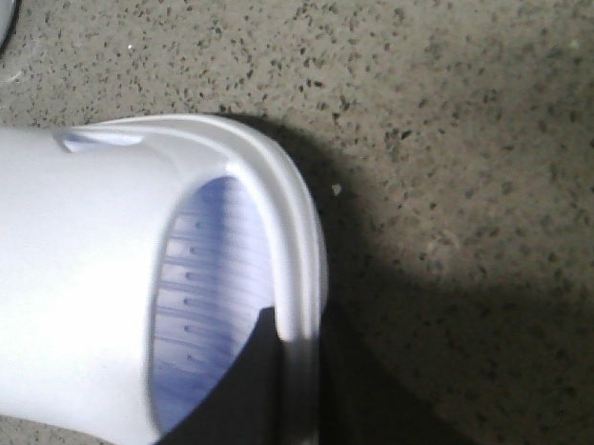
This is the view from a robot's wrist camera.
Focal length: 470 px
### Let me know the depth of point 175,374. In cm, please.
13.9 cm

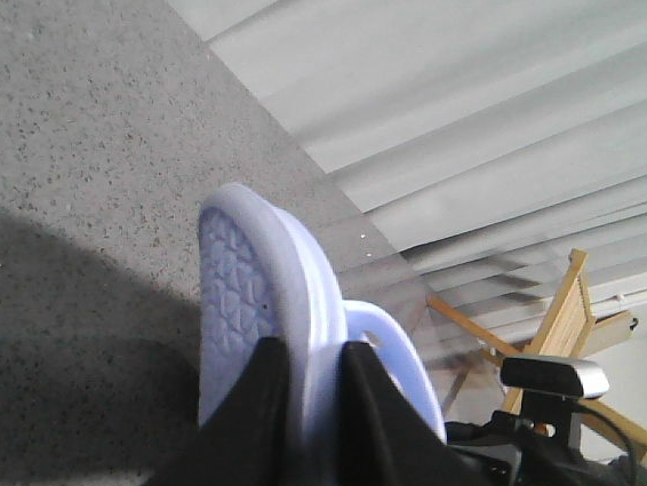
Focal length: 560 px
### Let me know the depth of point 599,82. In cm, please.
63.2 cm

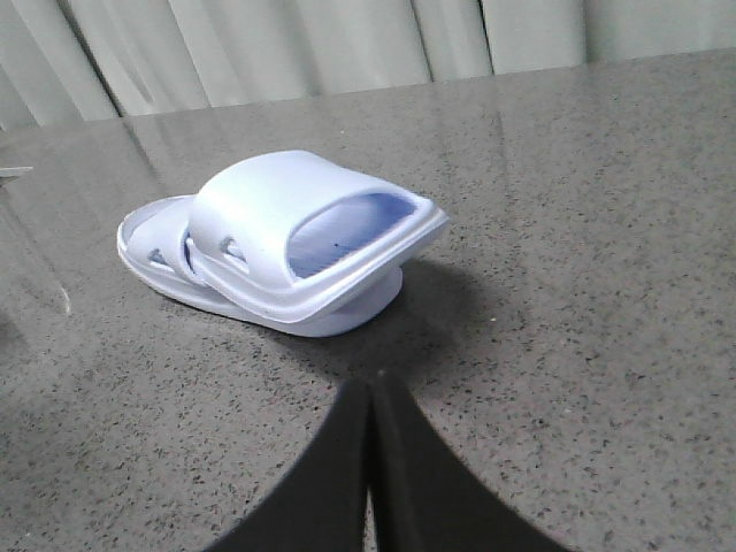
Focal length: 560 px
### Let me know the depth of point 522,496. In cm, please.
21.3 cm

